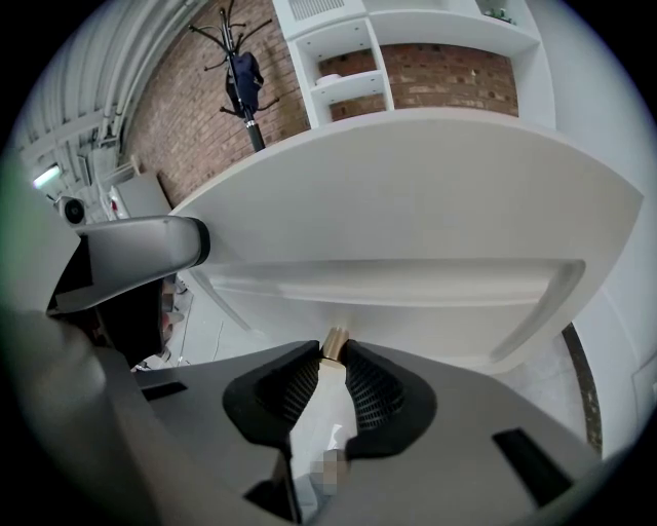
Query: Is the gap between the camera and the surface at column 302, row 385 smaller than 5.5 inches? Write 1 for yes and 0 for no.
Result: 1
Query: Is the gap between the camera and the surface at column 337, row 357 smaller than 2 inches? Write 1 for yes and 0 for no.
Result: 0
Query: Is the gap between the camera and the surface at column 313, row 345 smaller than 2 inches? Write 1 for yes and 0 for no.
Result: 0
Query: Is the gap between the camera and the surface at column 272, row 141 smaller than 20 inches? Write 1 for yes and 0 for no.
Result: 0
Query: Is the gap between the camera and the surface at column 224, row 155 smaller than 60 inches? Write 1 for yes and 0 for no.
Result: 1
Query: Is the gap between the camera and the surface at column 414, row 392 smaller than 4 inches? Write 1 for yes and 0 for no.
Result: 1
